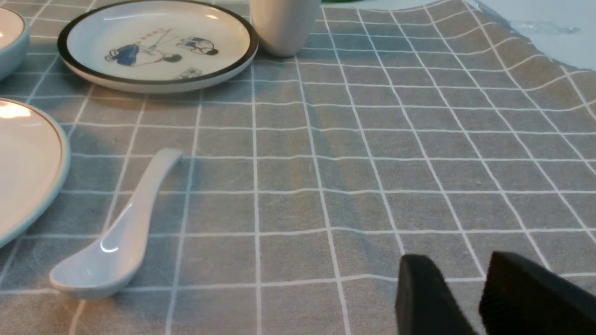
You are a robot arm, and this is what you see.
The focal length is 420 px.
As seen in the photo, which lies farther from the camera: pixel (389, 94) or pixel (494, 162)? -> Pixel (389, 94)
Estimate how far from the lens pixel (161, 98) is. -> 38.3 centimetres
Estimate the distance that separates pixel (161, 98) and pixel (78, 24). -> 13.6 centimetres
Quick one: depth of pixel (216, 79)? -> 38.1 centimetres
